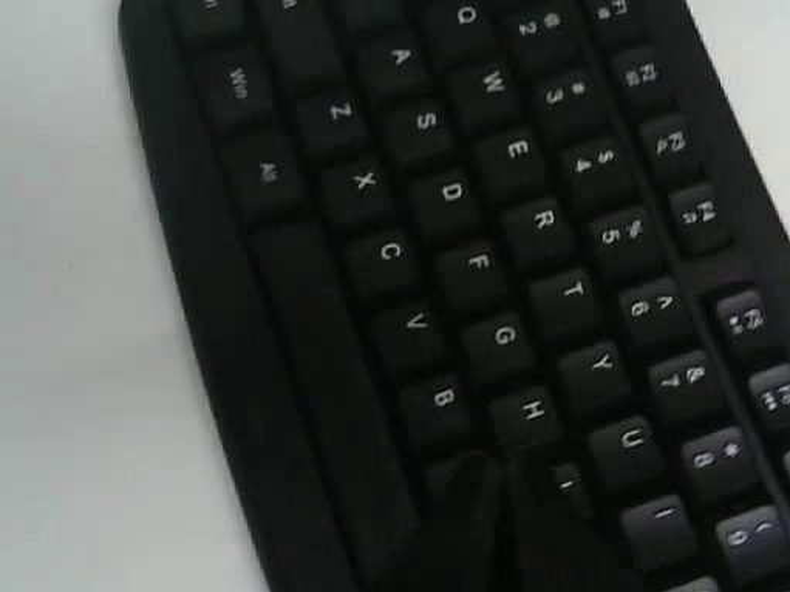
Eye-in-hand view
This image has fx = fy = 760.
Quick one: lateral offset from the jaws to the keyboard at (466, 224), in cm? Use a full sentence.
The lateral move that lines the hand up with the keyboard is 0.7 centimeters left.
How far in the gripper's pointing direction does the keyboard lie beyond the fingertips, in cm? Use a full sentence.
For the fingertips to be even with the keyboard, the arm must advance 7.7 centimeters.
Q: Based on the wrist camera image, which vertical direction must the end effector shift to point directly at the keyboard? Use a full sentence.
In the wrist camera image, pointing straight at the keyboard requires the gripper to move up.
